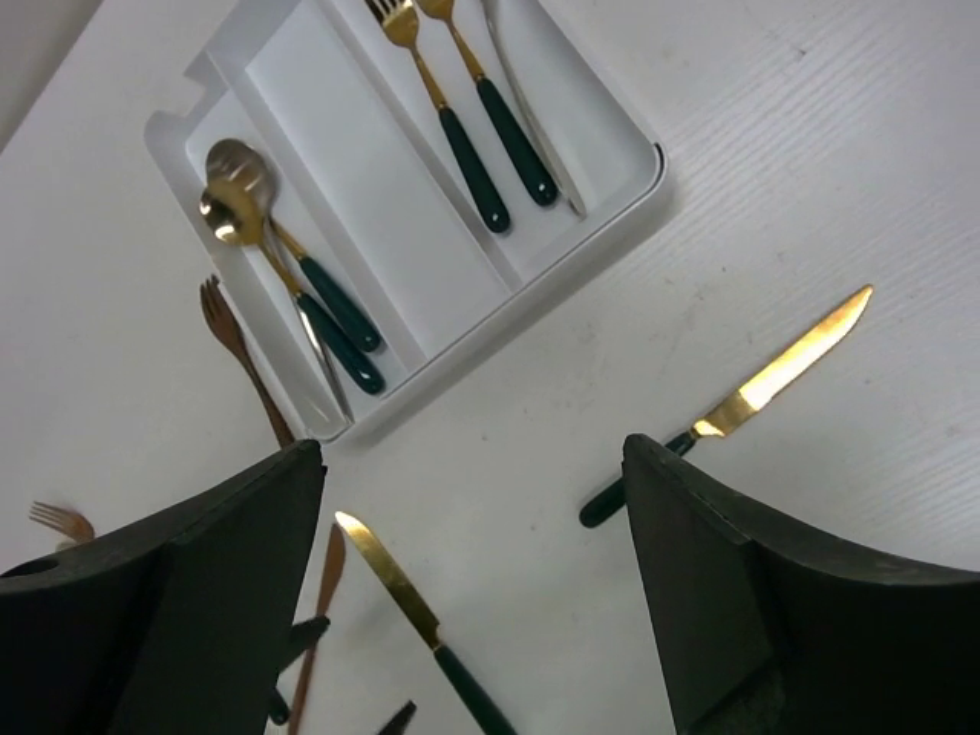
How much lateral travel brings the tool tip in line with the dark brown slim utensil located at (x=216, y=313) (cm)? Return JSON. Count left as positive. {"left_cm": 20.0}
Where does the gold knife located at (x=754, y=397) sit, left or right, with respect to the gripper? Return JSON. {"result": "right"}
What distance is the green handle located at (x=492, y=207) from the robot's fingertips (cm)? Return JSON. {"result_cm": 23.2}
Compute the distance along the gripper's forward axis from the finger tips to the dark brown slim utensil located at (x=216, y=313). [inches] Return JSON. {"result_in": 9.6}
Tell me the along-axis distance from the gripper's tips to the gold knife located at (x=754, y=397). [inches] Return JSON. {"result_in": 4.4}
